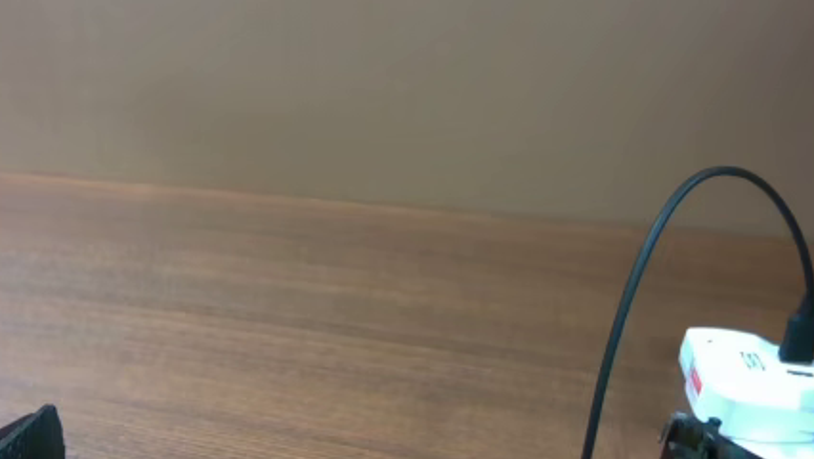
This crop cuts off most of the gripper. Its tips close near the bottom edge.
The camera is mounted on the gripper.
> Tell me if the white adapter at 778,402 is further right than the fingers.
yep
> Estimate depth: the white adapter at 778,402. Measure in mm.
299 mm
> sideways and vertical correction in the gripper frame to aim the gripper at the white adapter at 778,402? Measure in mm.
right by 202 mm; down by 134 mm
